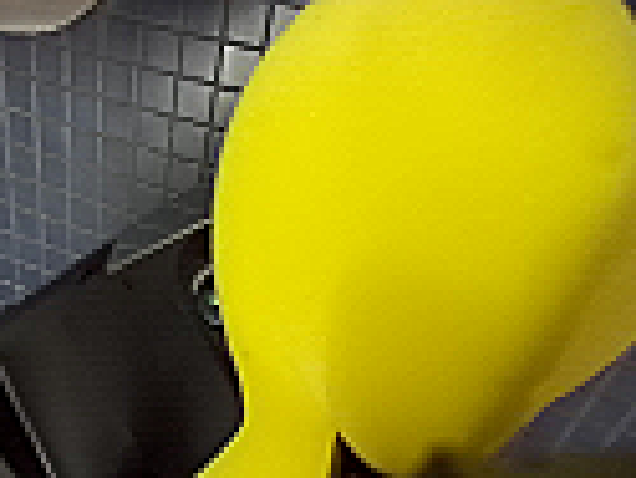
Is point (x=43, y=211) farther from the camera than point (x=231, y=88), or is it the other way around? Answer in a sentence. Given point (x=43, y=211) and point (x=231, y=88), the farther one from the lens is point (x=43, y=211).
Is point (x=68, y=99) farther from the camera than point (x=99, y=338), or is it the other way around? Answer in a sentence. Given point (x=68, y=99) and point (x=99, y=338), the farther one from the lens is point (x=68, y=99).
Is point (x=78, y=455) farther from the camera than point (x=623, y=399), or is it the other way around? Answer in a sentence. Given point (x=78, y=455) and point (x=623, y=399), the farther one from the lens is point (x=623, y=399).
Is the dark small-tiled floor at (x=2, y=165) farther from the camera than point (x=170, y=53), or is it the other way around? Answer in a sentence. Given the dark small-tiled floor at (x=2, y=165) and point (x=170, y=53), the farther one from the lens is the dark small-tiled floor at (x=2, y=165).
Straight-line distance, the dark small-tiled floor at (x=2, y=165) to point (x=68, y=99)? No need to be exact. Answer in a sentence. The vector from the dark small-tiled floor at (x=2, y=165) to point (x=68, y=99) has a length of 17 centimeters.
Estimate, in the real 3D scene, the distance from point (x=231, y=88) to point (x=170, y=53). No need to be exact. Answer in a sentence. Measured in 3D, the distance from point (x=231, y=88) to point (x=170, y=53) is 9 centimeters.
